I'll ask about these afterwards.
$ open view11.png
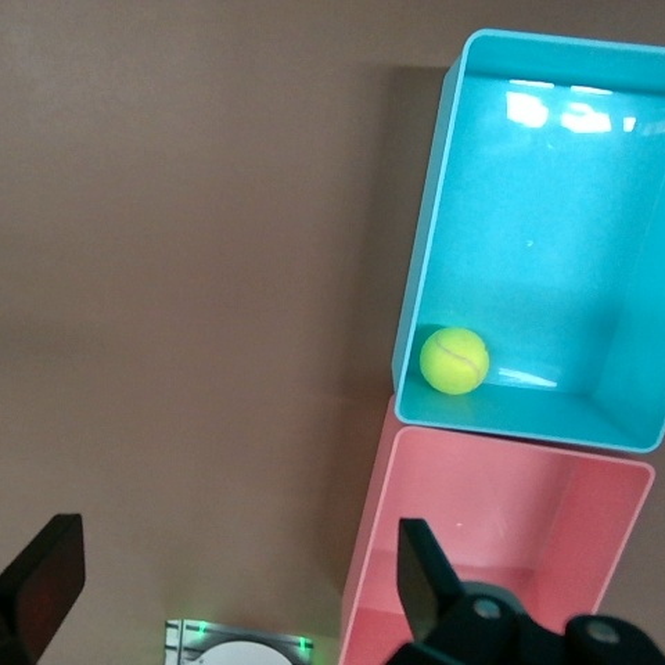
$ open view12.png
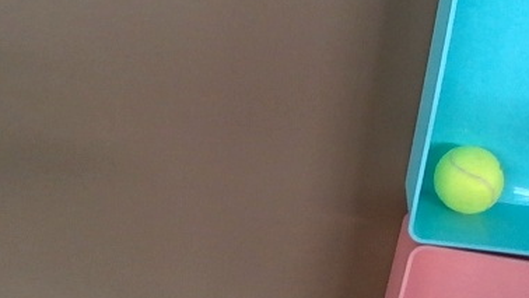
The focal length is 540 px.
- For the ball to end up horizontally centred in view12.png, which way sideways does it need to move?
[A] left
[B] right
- A
